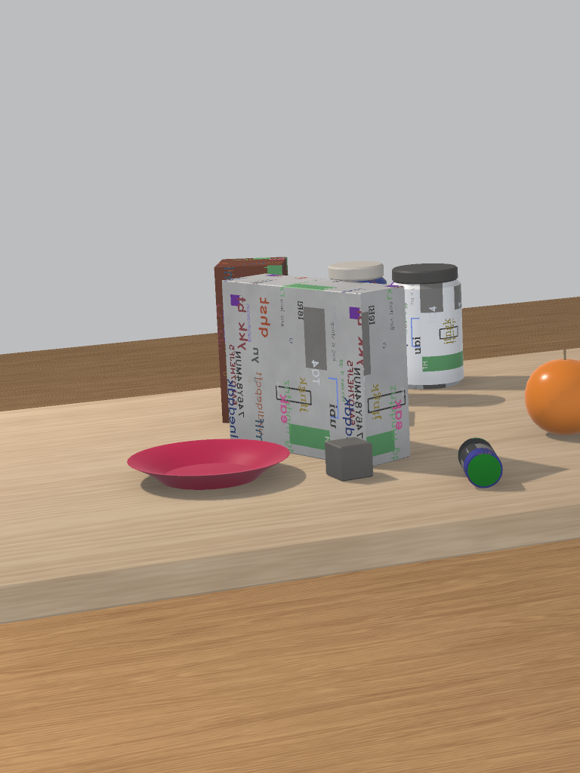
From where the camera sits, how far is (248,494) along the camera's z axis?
162.3cm

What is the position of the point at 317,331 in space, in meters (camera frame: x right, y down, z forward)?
(0.026, -0.053, 1.723)

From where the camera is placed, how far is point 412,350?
6.774 ft

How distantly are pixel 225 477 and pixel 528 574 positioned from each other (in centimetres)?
190.0

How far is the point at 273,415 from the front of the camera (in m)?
1.791

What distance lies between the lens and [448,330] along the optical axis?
206.3 cm

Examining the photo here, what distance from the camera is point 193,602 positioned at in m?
3.362

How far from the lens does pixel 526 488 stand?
5.241 feet

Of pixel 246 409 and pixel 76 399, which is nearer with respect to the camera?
pixel 246 409

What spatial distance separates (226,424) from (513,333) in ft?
14.414

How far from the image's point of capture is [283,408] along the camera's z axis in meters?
1.777

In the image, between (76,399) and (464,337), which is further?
(464,337)

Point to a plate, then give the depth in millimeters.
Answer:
[208, 462], 1737 millimeters

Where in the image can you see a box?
(317, 363)

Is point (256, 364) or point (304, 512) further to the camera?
point (256, 364)

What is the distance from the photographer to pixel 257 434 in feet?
5.946

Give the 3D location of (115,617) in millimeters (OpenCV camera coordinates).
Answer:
(-317, 422, 3294)

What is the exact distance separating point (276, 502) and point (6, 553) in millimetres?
253

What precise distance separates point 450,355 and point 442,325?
37 millimetres
